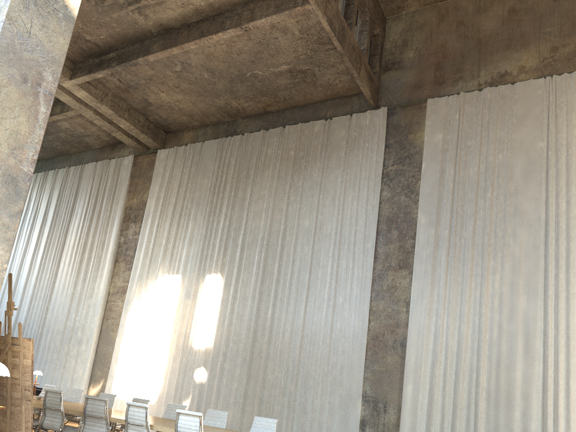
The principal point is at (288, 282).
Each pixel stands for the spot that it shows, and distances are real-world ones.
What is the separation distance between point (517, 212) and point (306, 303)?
4.94 metres

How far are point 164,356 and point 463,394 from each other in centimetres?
780

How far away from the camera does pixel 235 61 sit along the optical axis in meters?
12.4

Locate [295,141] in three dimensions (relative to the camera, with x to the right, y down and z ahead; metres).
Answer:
(0.20, -3.81, 13.31)

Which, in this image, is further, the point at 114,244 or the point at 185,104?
the point at 114,244

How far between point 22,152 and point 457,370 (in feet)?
27.3

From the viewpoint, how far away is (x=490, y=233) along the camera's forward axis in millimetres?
10124

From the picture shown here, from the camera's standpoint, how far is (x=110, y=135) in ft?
55.5

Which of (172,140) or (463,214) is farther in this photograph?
(172,140)

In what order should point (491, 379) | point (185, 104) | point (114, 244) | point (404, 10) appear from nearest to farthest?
point (491, 379) < point (404, 10) < point (185, 104) < point (114, 244)

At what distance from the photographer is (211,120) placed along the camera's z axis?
15.2m

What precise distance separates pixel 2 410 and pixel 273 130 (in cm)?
1091

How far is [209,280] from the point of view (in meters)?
13.5

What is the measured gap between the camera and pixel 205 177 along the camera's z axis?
14635 mm

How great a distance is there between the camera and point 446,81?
38.7 feet

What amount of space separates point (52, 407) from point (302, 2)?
8629mm

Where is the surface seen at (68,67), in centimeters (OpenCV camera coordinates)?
(-583, -572, 1311)

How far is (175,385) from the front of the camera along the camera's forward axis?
12950 mm

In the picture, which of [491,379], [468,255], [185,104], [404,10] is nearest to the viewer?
[491,379]

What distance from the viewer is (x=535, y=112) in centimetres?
1039

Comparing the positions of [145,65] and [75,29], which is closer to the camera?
[75,29]

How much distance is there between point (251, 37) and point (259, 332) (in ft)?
22.8

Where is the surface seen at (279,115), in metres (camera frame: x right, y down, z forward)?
(-0.25, -4.77, 14.10)
